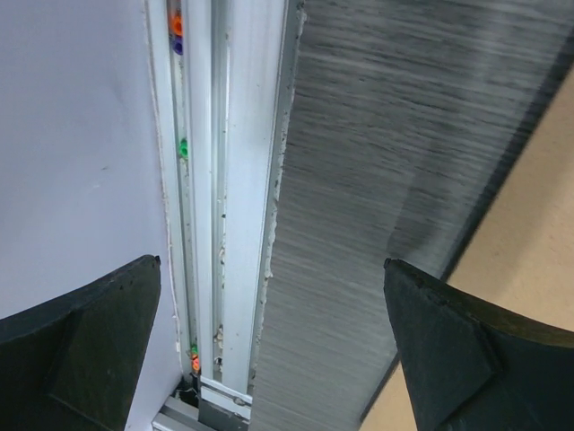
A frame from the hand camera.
> For this image, determine the depth of pixel (100,156). Report lengths in millimetres. Tell me briefly.
The distance between the lens and pixel (100,156) is 184 mm.
> Which of the two, pixel (555,338) or pixel (301,120), is further from the camera? Tell me briefly.
Of the pair pixel (555,338) and pixel (301,120), the one farther out is pixel (301,120).
> Determine the distance from pixel (21,28) to pixel (281,151). Report lengths in millimetres. Tell me briefly.
The distance of pixel (21,28) from pixel (281,151) is about 98 mm.
> Is pixel (57,151) nearer to the point the photo was taken from than pixel (518,29)? (yes/no)
No
